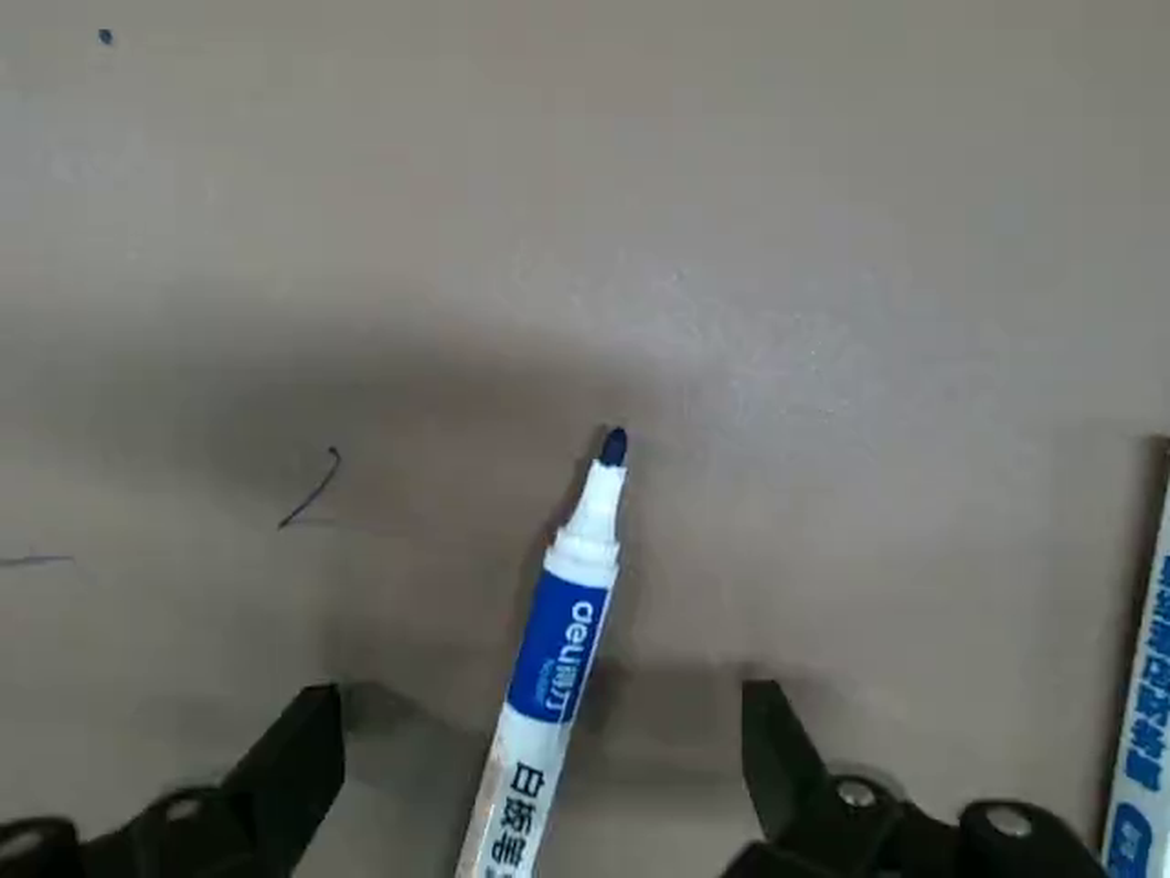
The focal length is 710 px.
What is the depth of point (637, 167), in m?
0.14
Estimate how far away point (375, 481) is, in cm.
14.5
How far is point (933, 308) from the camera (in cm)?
14.5
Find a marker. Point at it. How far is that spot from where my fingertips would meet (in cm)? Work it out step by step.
Where the fingertips would meet: at (548, 690), depth ≈ 15.6 cm
Marker: at (558, 659), depth ≈ 13.5 cm
Ahead = object depth − fingertip depth = 13.5 − 15.6 = -2.1 cm
Right of the fingertips ≈ 0.3 cm
Down from the fingertips ≈ -1.3 cm
Total distance = √(ahead² + right² + down²) = √((-2.1)² + 0.3² + (-1.3)²) = 2.5 cm
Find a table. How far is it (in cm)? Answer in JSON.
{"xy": [823, 218], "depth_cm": 14.3}
